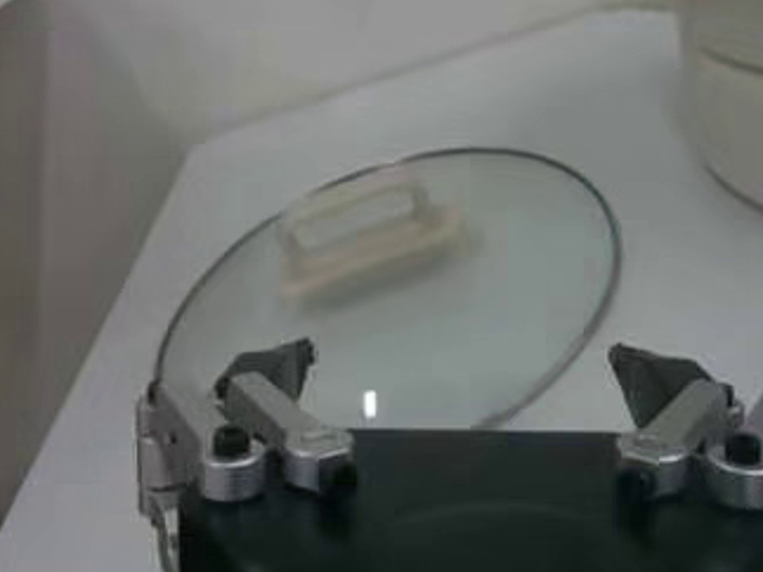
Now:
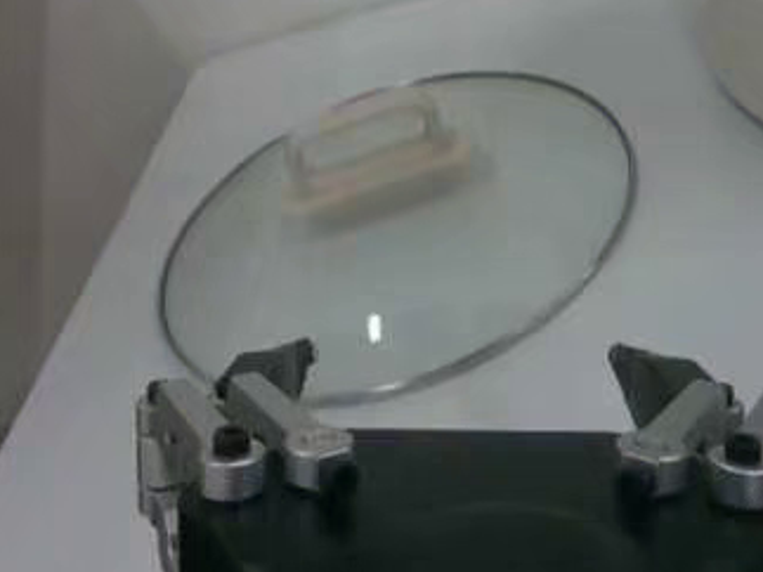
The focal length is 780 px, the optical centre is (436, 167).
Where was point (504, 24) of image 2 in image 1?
[490, 100]
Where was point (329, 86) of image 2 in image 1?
[322, 164]
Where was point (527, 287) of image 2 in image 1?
[517, 363]
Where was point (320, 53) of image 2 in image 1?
[312, 131]
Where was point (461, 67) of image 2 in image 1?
[450, 143]
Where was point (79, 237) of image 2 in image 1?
[75, 317]
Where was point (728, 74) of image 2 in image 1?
[705, 148]
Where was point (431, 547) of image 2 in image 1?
on the gripper
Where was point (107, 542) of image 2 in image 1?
out of view
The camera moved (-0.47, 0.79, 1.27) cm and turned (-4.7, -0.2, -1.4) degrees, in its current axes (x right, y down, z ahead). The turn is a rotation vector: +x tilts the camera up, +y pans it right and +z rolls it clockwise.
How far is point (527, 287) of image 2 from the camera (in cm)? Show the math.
Match in image 1: (517, 363)
Lens distortion: small
Corrected for the turn = (517, 363) rotated by (4.7, 0.2, 1.4) degrees = (514, 298)
Parallax in x = 514 - 527 = -13 px
Pixels from centre = 514 - 436 = 78 px
Depth = (focal length · move right - pixels from centre · move ahead) / parallax = (780 · (-0.47) - 78 · 1.27) / (-13) = (-366.6 - 99.06) / (-13) = -465.66 / (-13) = 35.8 cm
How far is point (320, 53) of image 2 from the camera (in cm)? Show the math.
Match in image 1: (312, 131)
Lens distortion: small
Corrected for the turn = (312, 131) rotated by (4.7, 0.2, 1.4) degrees = (316, 64)
Parallax in y = 64 - 53 = 11 px
Pixels from centre = 64 - 167 = -103 px
Depth = (focal length · move down - pixels from centre · move ahead) / parallax = (780 · 0.79 - (-103) · 1.27) / 11 = (616.2 - (-130.81)) / 11 = 747.01 / 11 = 67.9 cm
